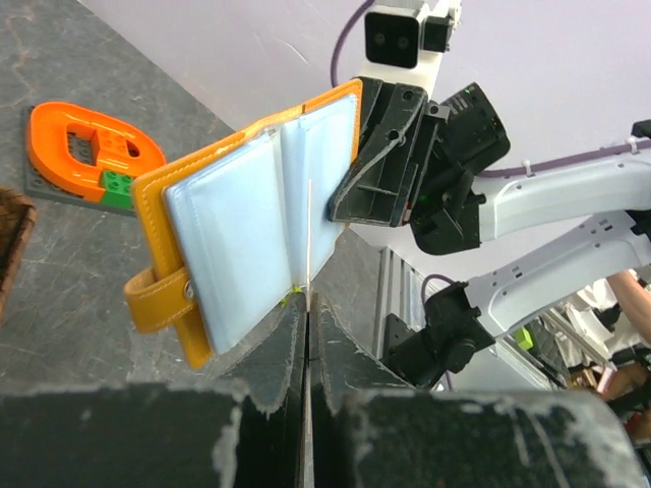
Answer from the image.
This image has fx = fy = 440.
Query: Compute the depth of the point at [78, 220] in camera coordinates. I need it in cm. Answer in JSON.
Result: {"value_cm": 41.9}
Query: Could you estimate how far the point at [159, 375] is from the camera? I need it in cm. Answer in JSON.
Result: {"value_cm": 37.2}
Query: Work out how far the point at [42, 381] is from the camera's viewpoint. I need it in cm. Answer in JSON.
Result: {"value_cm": 30.7}
